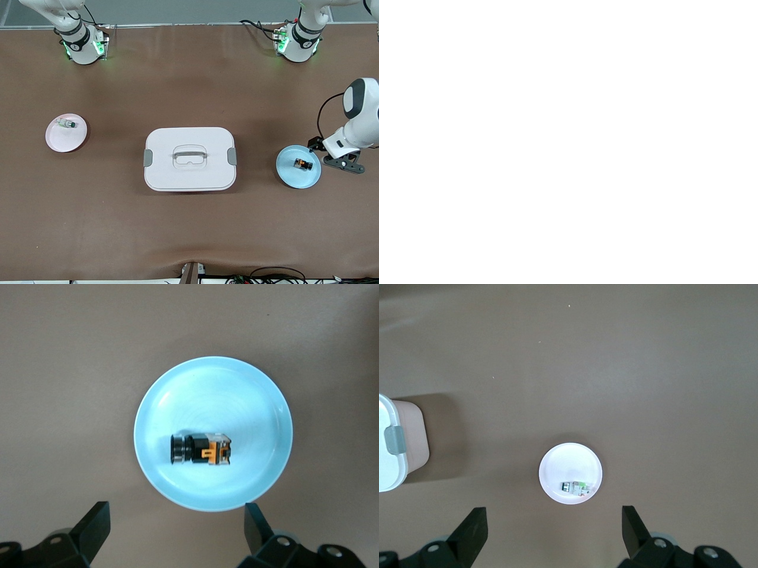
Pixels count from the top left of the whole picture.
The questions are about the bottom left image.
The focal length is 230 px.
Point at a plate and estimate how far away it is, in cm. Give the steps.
Location: (249, 396)
Edges: (133, 434), (292, 434)
Size in the image = 292 - 133 = 159 px
Actual size ≈ 18.6 cm
Distance from the camera = focal length × actual size / size in the image = 230 × 18.6 / 159 = 26.9 cm
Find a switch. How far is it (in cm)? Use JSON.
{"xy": [202, 449], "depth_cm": 24.9}
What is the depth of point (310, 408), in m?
0.282
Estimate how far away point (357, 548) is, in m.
0.316
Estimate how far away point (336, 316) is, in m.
0.263
